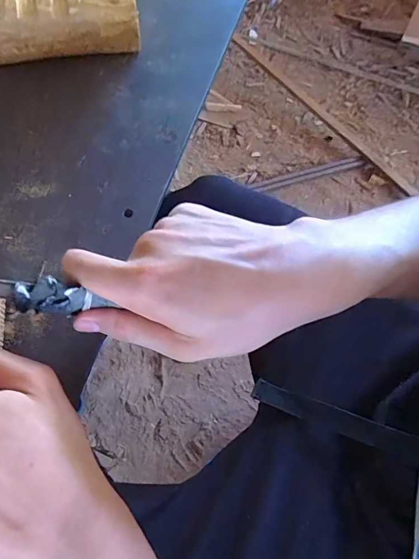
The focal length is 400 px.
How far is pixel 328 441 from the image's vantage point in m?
0.423

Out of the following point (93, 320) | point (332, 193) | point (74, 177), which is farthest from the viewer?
point (332, 193)

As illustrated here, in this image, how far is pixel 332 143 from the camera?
1.340 m

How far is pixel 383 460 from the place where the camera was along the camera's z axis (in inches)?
15.80

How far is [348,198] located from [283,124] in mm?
323

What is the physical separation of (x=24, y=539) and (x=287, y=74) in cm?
156.3

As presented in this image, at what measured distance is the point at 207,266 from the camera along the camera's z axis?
204 mm

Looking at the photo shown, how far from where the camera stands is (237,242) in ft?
0.712

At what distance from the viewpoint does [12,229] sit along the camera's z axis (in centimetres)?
27.8

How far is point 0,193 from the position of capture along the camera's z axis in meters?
0.290

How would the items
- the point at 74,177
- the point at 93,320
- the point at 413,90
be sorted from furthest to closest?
the point at 413,90 > the point at 74,177 > the point at 93,320

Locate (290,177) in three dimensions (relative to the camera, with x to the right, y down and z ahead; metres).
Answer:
(0.226, -0.292, 1.268)

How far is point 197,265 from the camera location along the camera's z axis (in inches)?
8.01

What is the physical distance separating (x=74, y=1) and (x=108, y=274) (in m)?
0.251

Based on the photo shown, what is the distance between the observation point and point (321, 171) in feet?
4.194

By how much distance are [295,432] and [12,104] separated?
416 millimetres

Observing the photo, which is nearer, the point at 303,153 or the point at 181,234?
the point at 181,234

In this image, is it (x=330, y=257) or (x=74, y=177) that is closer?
(x=330, y=257)

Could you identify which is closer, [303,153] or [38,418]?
[38,418]

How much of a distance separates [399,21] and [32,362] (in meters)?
1.815

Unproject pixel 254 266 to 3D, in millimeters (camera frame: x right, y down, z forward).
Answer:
(21, -5, 209)

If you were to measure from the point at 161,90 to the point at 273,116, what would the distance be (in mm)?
1119

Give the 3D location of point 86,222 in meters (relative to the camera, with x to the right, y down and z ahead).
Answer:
(-0.091, -0.041, 0.289)
